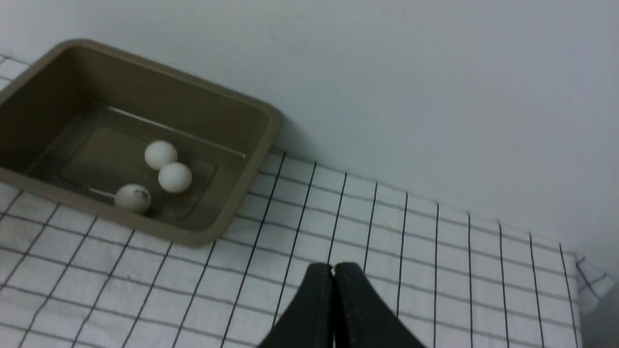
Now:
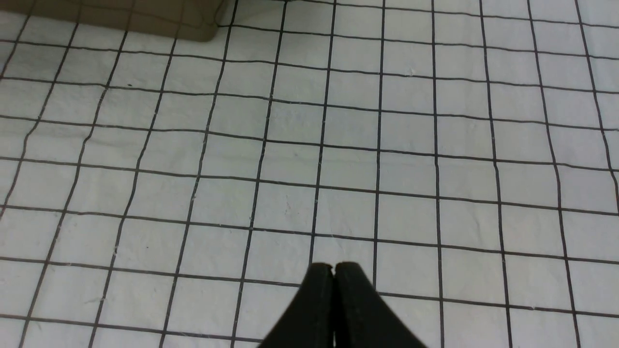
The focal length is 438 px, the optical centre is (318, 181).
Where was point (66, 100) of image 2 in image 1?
[75, 283]
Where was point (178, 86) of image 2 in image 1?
[166, 283]
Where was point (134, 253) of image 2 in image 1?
out of view
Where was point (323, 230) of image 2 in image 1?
out of view
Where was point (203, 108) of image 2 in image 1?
[182, 306]
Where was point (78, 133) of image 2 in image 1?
[79, 313]
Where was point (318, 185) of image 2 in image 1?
out of view
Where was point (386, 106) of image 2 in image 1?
hidden
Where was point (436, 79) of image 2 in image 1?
hidden
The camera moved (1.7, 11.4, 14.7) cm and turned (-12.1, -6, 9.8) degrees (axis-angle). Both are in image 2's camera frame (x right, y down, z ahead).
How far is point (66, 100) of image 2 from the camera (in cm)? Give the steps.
In image 1: (75, 283)
Lens distortion: small
Without the rotation = (75, 283) rotated by (12.1, 6, -9.8) degrees = (150, 219)
Parallax in y = 219 − 100 = 119 px
Pixels from centre = 219 − 181 = 38 px
Depth = (focal length × move down − pixels from centre × move ahead) / parallax = (438 × 11.4 − 38 × 14.7) / 119 = (4993.2 − 558.6) / 119 = 4434.6 / 119 = 37.3 cm
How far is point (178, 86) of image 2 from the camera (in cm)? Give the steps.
In image 1: (166, 283)
Lens distortion: small
Without the rotation = (166, 283) rotated by (12.1, 6, -9.8) degrees = (230, 207)
Parallax in y = 207 − 86 = 121 px
Pixels from centre = 207 − 181 = 26 px
Depth = (focal length × move down − pixels from centre × move ahead) / parallax = (438 × 11.4 − 26 × 14.7) / 121 = (4993.2 − 382.2) / 121 = 4611 / 121 = 38.1 cm
